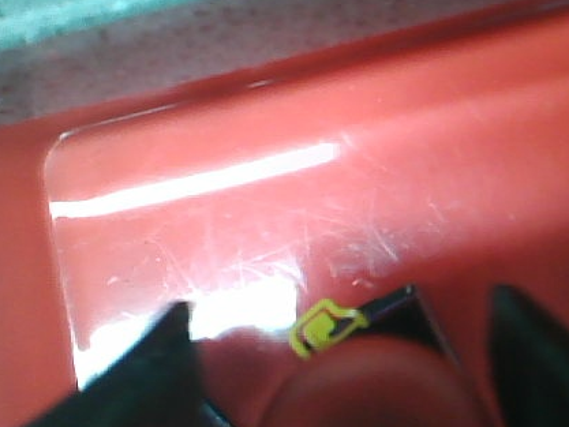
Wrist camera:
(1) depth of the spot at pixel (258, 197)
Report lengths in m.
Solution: Approximately 0.178 metres.
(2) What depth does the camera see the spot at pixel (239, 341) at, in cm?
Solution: It's roughly 17.8 centimetres from the lens.
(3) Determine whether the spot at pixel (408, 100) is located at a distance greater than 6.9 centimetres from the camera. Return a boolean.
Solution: True
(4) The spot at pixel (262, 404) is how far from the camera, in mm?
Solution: 177 millimetres or so.
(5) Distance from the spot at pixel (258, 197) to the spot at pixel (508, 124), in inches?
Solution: Roughly 2.6 inches.
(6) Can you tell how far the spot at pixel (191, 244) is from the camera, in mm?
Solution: It's about 181 millimetres away.
